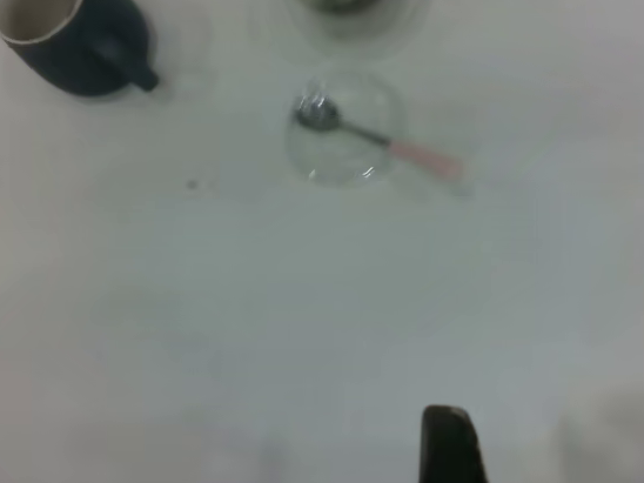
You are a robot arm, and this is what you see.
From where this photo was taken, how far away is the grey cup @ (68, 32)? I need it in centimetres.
About 50.2 centimetres
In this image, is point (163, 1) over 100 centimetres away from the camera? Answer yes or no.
No
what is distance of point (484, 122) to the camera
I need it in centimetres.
About 49.4 centimetres
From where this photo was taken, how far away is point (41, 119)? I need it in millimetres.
About 602 millimetres
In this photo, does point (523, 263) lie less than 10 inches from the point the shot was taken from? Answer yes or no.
No
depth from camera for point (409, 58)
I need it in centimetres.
About 52.3 centimetres
